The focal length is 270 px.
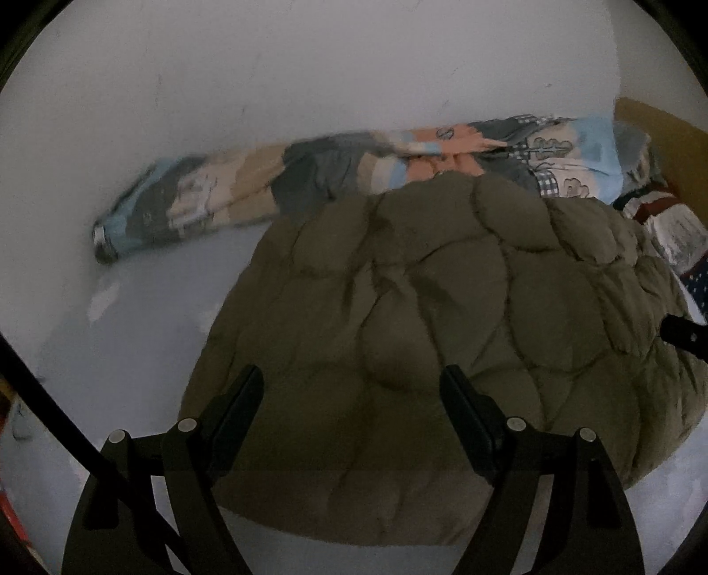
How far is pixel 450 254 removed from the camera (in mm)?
182

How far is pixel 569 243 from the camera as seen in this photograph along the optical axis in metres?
0.187

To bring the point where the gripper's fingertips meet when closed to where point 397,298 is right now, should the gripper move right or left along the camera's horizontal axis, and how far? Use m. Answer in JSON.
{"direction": "right", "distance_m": 0.031}

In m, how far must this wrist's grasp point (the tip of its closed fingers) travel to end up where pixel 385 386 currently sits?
0.034

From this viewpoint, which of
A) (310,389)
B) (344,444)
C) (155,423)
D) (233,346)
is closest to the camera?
(344,444)

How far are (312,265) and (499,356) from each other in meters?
0.165

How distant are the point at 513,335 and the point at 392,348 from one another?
3.02 inches

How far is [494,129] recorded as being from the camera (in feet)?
1.709

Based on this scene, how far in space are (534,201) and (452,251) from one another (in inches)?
4.27

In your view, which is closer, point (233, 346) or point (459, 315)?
point (459, 315)

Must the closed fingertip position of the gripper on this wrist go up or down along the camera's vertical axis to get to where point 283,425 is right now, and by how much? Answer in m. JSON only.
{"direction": "down", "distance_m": 0.039}

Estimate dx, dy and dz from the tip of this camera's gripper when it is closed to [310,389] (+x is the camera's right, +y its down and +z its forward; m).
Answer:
(-0.024, 0.021, 0.024)

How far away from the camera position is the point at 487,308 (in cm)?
15.6

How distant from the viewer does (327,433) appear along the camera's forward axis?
0.134 meters

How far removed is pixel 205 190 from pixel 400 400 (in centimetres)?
62.2

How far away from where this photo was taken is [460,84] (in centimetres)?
66.8

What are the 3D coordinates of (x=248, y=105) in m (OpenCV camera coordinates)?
(-0.375, -0.691, 0.763)

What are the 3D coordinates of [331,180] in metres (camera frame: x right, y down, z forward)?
(-0.042, -0.231, 0.513)

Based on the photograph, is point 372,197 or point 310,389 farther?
point 372,197

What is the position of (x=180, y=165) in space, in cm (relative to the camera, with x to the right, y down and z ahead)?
(-54.5, -41.3, 67.0)

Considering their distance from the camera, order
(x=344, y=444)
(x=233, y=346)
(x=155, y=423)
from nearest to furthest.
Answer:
(x=344, y=444), (x=233, y=346), (x=155, y=423)

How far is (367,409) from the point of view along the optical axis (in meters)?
0.142

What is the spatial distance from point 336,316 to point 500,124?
0.683 metres

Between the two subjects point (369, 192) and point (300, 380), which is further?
point (369, 192)

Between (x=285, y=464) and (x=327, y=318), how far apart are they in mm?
102

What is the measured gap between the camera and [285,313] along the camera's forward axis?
201 mm

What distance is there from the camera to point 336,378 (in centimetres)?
15.7
